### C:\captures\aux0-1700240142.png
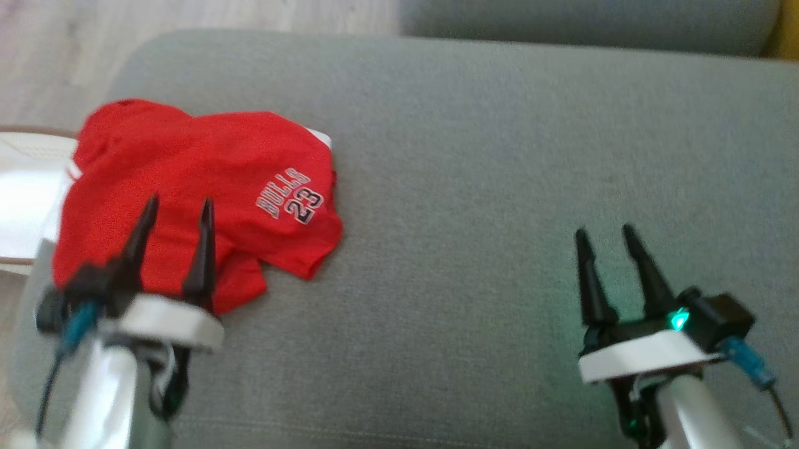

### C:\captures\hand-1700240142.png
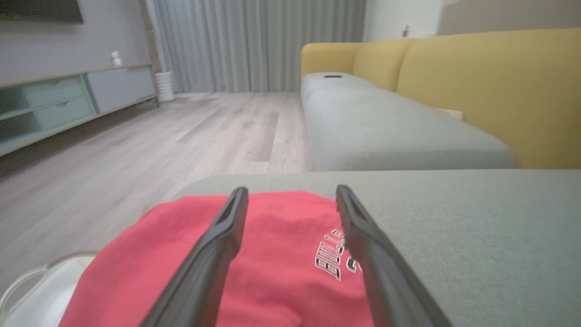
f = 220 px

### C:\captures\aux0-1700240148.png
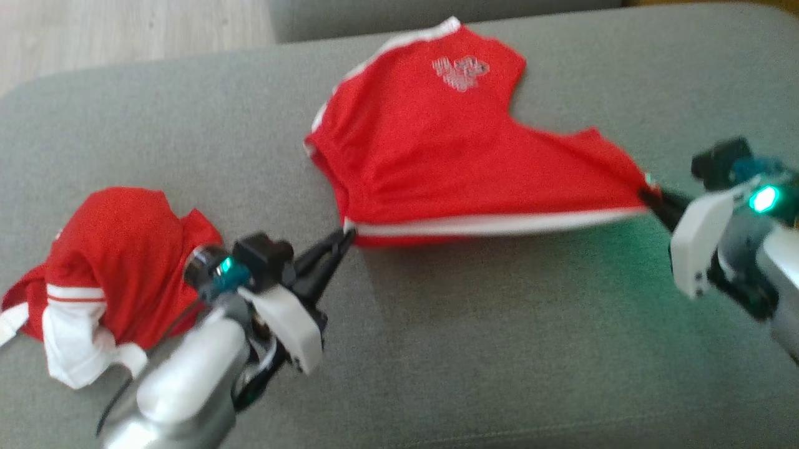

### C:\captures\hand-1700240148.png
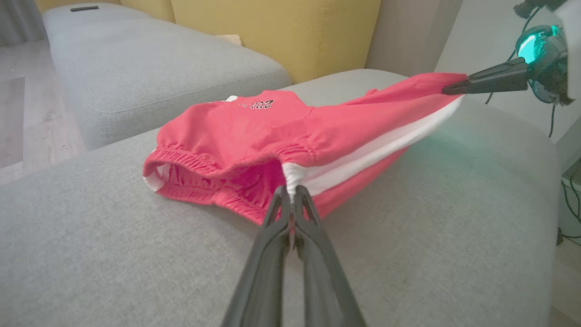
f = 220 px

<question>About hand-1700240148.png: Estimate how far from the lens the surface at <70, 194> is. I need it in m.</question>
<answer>0.22</answer>
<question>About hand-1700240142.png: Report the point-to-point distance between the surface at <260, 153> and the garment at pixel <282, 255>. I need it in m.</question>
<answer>1.27</answer>
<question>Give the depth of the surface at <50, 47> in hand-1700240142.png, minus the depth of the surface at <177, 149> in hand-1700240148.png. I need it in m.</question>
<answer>1.46</answer>
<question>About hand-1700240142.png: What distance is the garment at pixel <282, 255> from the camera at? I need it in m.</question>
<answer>0.20</answer>
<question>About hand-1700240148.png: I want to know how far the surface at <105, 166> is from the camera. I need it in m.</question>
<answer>0.25</answer>
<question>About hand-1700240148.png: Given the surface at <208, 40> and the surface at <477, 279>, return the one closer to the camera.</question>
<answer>surface at <477, 279></answer>
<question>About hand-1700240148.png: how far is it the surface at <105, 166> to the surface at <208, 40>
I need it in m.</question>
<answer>0.74</answer>
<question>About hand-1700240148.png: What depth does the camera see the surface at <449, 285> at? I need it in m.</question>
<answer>0.18</answer>
